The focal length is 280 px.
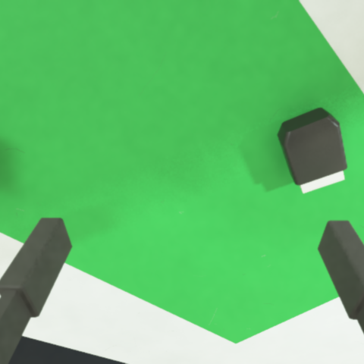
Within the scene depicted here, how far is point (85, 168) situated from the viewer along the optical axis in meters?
0.17

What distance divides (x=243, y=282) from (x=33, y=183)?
17.6cm

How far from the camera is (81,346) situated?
0.32m

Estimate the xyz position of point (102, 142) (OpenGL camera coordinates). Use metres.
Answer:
(-0.045, 0.022, -0.163)

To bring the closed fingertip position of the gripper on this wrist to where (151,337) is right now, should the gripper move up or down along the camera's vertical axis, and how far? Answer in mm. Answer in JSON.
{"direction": "down", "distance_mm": 145}

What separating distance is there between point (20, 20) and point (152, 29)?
5.8 centimetres

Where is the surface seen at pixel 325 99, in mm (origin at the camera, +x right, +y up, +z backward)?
(74, 43, -143)

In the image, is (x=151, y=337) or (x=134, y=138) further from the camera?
(x=151, y=337)

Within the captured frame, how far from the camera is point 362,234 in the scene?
0.20m

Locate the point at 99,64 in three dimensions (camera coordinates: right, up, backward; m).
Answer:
(-0.039, 0.056, -0.138)

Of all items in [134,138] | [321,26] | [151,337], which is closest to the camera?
[321,26]

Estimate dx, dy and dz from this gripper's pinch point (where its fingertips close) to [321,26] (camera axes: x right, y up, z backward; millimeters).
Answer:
(58, 90, -18)

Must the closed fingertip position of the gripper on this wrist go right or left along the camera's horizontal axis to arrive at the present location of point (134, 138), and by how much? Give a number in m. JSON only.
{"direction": "left", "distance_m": 0.032}

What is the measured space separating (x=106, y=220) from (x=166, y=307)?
0.385ft

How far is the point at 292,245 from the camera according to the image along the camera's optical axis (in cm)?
21.0

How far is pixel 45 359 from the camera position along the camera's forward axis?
0.56m

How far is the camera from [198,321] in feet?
0.92

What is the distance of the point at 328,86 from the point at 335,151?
0.03m

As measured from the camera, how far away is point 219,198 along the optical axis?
185 millimetres

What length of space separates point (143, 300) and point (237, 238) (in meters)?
0.11

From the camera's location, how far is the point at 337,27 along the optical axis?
12.5 cm

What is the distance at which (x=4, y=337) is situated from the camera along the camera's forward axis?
0.08 meters

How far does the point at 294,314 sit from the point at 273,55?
24.0cm

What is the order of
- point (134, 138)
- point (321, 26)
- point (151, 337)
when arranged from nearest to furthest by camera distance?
point (321, 26) < point (134, 138) < point (151, 337)
